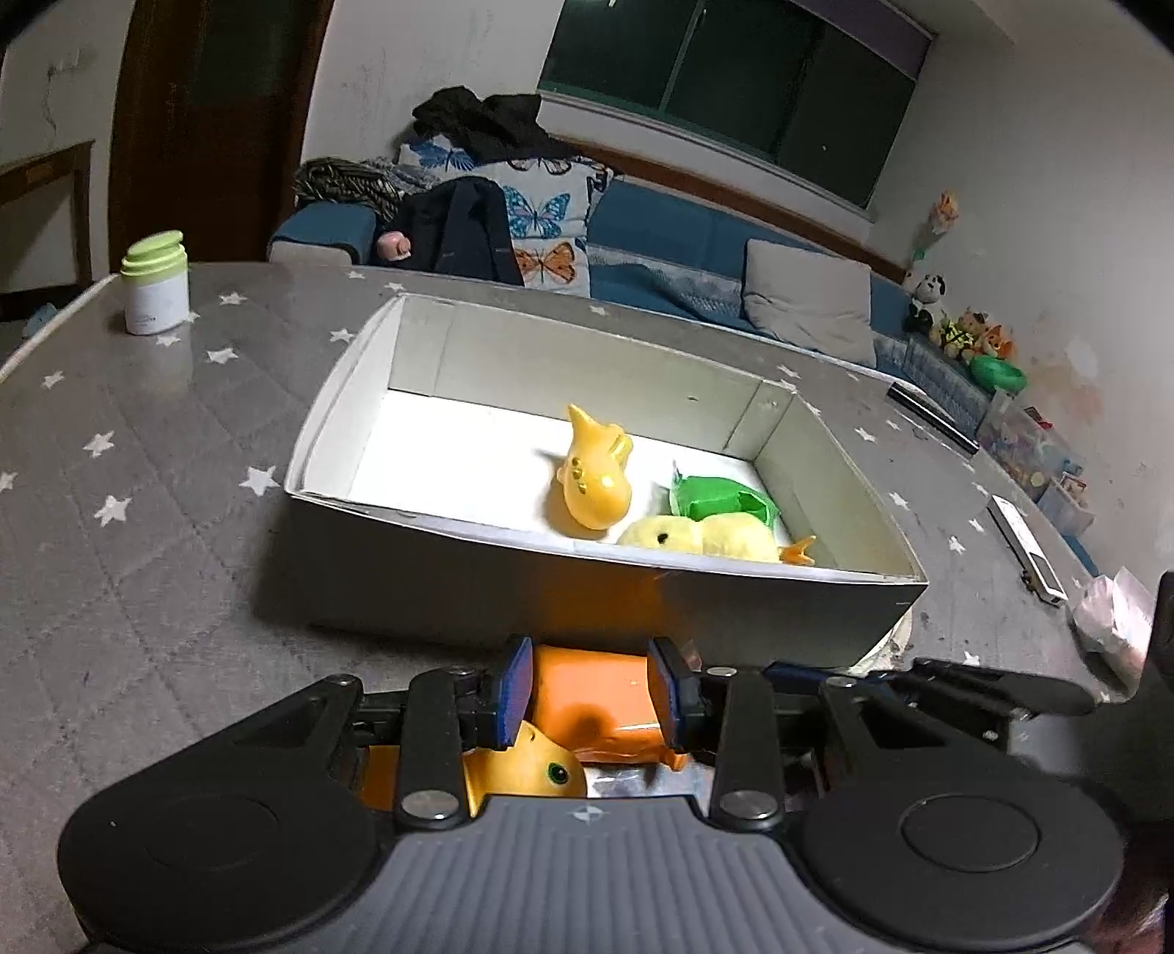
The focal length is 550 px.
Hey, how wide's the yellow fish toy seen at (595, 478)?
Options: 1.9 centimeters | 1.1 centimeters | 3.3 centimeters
3.3 centimeters
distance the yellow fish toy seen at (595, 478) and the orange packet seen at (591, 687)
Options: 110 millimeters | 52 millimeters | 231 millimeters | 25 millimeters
110 millimeters
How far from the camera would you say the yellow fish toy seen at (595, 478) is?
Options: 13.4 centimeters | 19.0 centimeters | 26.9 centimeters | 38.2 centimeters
26.9 centimeters
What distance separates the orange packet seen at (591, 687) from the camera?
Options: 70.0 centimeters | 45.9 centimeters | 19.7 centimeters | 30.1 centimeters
19.7 centimeters
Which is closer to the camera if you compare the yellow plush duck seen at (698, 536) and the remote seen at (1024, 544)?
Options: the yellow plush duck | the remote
the yellow plush duck
